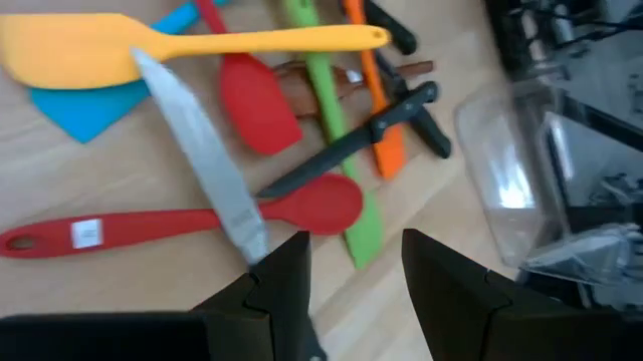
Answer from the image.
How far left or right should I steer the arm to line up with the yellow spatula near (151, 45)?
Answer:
Left by 100 millimetres.
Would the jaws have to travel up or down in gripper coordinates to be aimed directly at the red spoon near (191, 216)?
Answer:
Down.
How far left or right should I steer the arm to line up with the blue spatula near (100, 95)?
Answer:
Left by 124 millimetres.
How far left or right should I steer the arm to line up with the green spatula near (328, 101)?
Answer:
Left by 8 millimetres.
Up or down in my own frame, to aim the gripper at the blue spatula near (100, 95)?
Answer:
Up.
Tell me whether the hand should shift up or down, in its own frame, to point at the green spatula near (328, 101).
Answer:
Up.
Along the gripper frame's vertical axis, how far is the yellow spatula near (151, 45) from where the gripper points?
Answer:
Up by 66 millimetres.
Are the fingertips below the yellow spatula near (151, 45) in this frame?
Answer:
Yes.
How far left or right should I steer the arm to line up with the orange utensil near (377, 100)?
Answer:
Right by 33 millimetres.
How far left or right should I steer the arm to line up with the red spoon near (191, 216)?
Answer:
Left by 83 millimetres.
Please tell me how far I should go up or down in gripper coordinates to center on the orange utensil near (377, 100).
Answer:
Up by 28 millimetres.
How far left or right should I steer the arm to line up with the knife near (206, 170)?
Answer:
Left by 76 millimetres.
